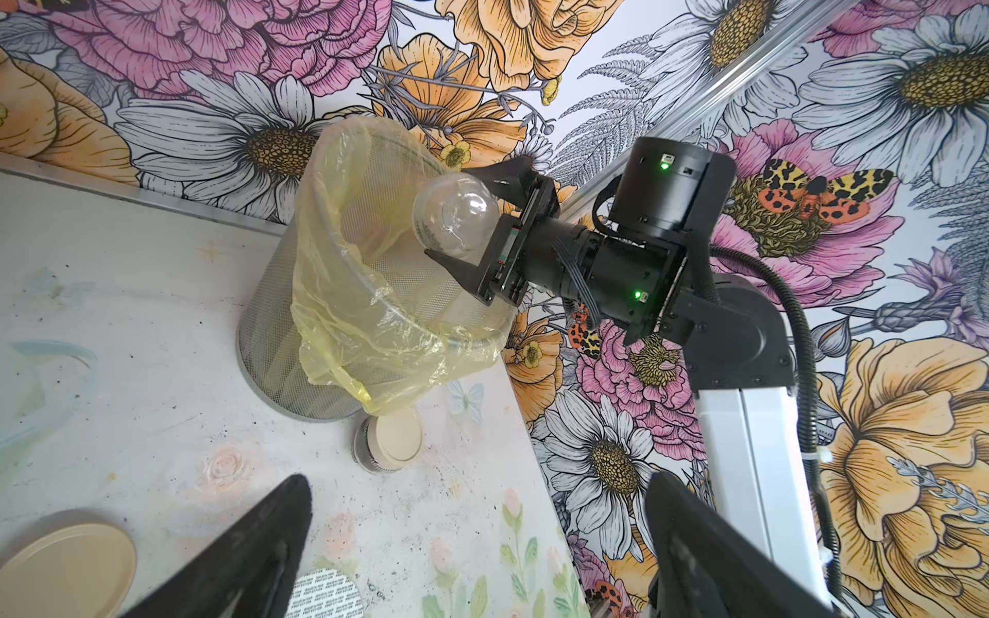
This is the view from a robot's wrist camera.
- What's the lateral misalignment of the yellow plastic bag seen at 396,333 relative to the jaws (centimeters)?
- Left by 6.7 centimeters.
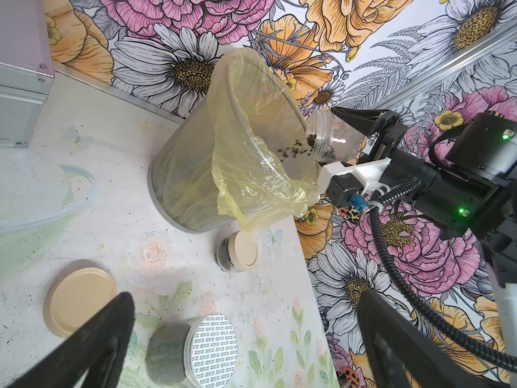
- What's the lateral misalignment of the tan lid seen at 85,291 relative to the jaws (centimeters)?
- Left by 22.5 centimeters.
